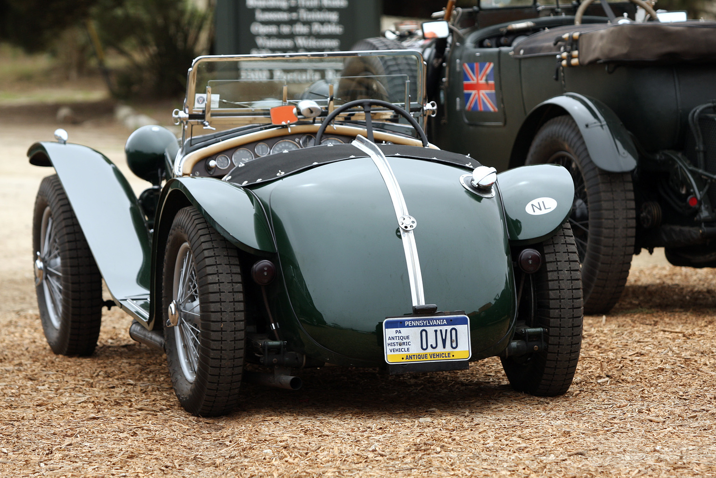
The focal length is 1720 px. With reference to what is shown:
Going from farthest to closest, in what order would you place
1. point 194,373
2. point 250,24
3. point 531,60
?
1. point 250,24
2. point 531,60
3. point 194,373

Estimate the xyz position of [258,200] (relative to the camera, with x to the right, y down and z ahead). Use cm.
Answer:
(-41, -16, 704)

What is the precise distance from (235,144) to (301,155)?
4.30 feet

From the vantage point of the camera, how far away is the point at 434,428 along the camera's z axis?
6.33m

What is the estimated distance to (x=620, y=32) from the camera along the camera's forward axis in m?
10.3

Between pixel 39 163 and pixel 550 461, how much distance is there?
5.83 metres

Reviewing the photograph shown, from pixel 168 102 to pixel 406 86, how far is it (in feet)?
112

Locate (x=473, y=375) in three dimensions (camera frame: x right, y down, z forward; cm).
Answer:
(55, 65, 821)

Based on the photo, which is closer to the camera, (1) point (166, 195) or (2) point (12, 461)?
(2) point (12, 461)

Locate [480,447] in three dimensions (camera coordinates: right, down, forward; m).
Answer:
(0.42, 0.71, 5.91)

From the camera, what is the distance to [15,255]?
17.1 m

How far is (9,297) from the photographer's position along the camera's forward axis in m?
13.6

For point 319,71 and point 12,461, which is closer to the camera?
point 12,461

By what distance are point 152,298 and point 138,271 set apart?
3.92 ft

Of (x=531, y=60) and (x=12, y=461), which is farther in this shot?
(x=531, y=60)

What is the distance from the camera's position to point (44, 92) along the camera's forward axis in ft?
179

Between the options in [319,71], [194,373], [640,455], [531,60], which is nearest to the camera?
[640,455]

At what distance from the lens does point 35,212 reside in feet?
35.0

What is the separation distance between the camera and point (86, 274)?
372 inches

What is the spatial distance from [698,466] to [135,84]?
133 ft

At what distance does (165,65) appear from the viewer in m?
43.5

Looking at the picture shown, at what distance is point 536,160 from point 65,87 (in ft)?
153

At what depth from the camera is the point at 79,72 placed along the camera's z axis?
61.0 metres
